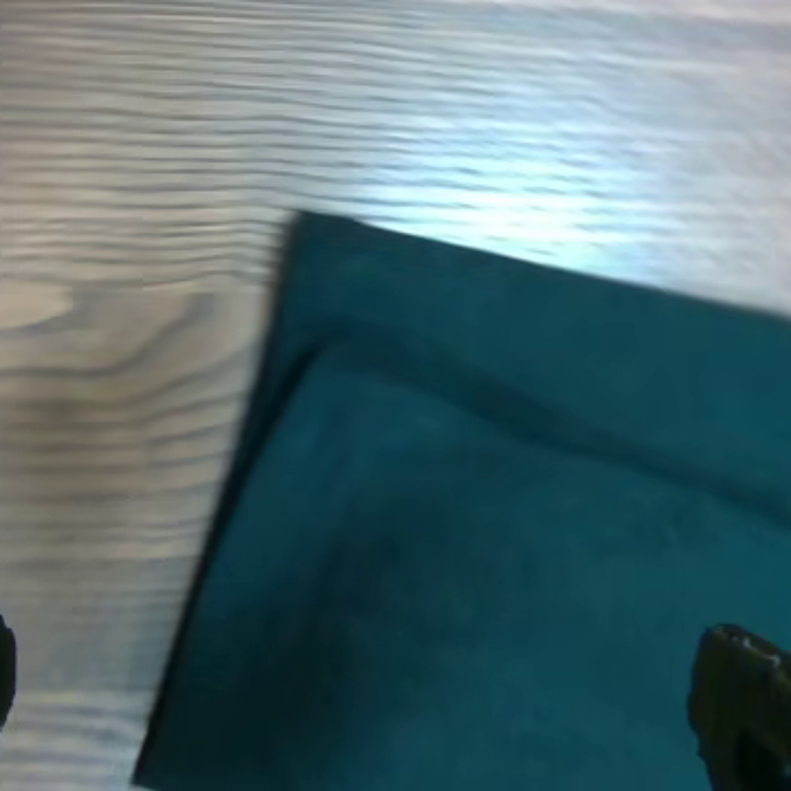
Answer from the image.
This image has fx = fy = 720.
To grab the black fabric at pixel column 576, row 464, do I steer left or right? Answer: Hmm, right.
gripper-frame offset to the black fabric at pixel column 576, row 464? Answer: Shift 6.9 cm to the right, 4.4 cm down and 11.8 cm forward.
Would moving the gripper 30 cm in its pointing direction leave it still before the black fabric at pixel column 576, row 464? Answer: no
